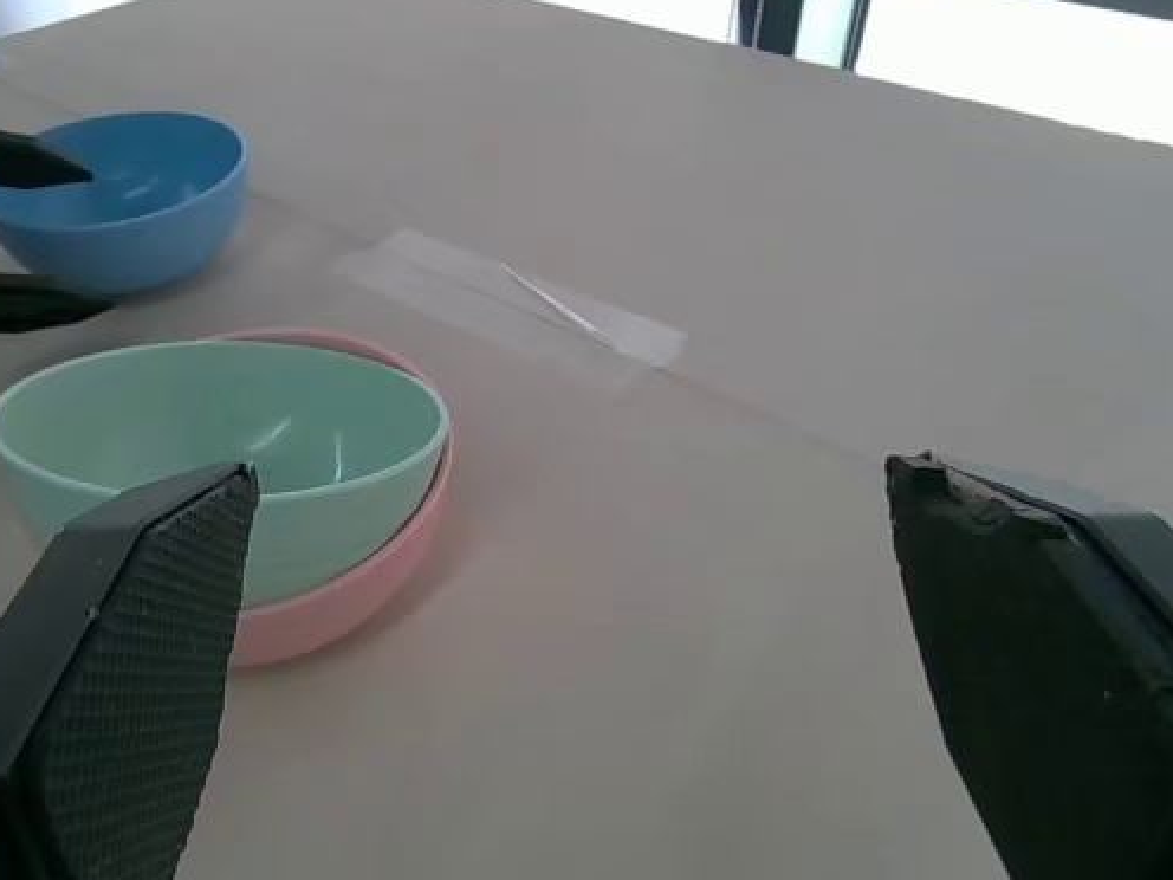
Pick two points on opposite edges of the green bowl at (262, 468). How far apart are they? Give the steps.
Real size ≈ 13.4 cm
Opposite edges: (10, 390), (410, 514)
Apparent size = √((410 - 10)² + (514 - 390)²) = 419 px
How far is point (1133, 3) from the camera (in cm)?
82.9
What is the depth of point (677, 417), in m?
0.391
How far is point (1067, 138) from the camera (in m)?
0.584
